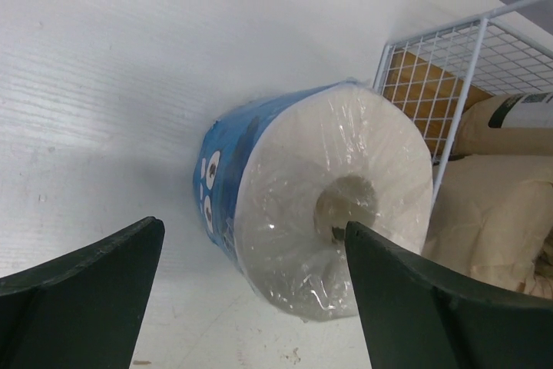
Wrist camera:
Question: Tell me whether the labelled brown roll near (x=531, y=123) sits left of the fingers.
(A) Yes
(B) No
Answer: B

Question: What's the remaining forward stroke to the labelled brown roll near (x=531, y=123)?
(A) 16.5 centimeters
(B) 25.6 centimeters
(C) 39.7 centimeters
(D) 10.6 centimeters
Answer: D

